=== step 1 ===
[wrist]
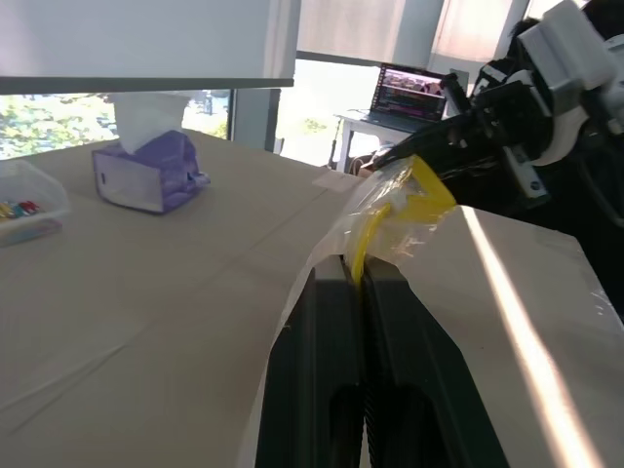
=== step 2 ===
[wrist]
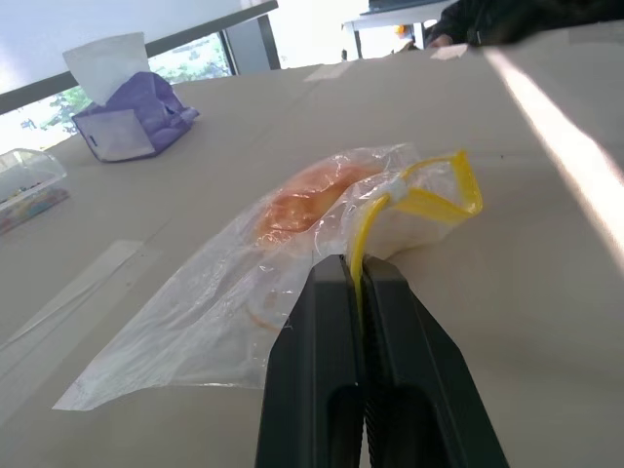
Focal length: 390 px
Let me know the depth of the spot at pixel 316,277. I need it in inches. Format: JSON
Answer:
{"value_in": 3.1}
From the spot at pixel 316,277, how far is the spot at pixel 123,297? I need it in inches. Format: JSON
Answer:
{"value_in": 7.8}
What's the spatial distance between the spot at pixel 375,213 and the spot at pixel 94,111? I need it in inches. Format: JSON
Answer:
{"value_in": 17.4}
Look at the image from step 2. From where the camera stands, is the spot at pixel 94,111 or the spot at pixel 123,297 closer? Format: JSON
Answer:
{"value": "spot at pixel 123,297"}
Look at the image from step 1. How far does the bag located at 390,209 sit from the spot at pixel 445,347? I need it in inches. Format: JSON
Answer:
{"value_in": 2.1}
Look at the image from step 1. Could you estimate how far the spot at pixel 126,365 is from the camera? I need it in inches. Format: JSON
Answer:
{"value_in": 10.0}
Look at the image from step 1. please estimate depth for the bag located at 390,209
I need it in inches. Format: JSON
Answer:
{"value_in": 4.3}
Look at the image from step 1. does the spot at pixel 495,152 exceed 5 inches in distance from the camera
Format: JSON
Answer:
{"value": true}
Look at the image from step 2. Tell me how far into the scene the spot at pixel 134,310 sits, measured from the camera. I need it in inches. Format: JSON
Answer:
{"value_in": 8.8}
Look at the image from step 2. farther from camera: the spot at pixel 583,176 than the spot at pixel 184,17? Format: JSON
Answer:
{"value": false}
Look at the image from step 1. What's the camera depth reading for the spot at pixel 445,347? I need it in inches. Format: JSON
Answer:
{"value_in": 2.6}
